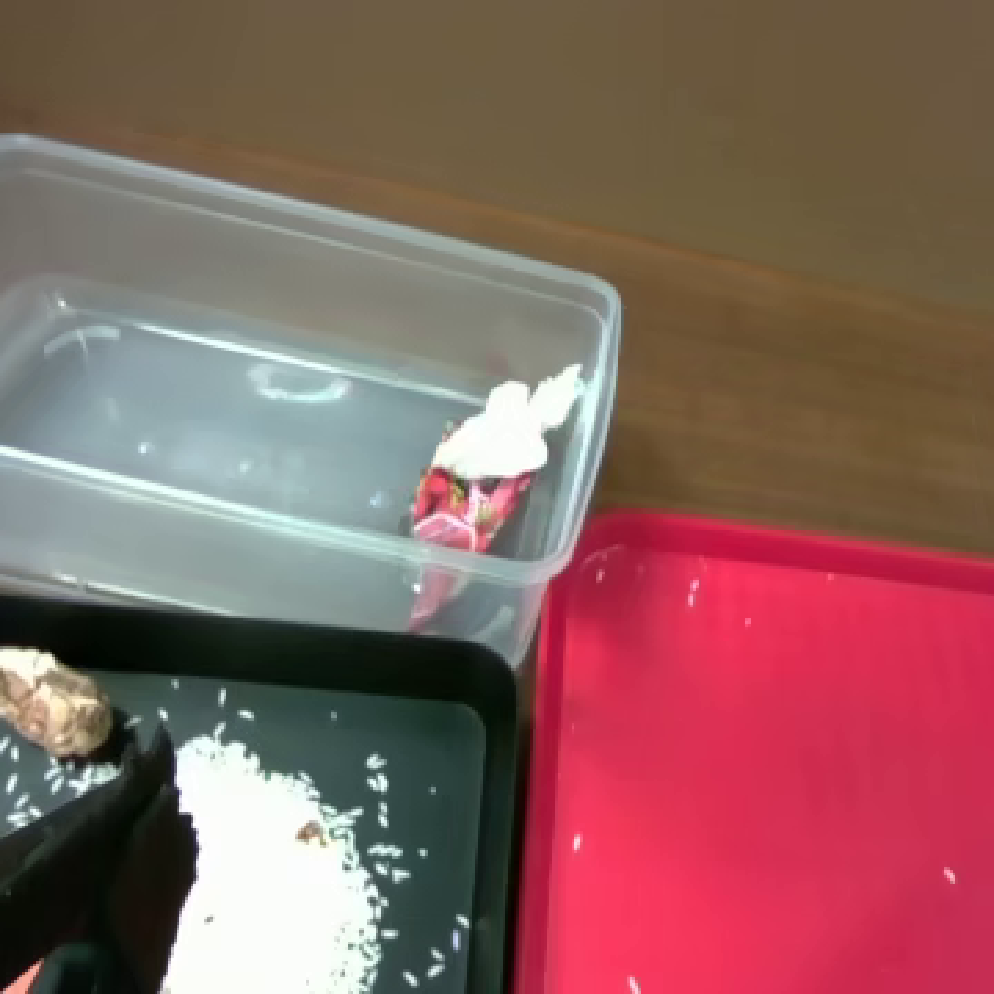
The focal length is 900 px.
Robot self-check: advance 70 centimeters in gripper direction; still short of the red tray at pixel 829,702? Write 1 for yes and 0 for no.
Answer: 0
Should you shift left or right to be lined up with the red tray at pixel 829,702?
Answer: right
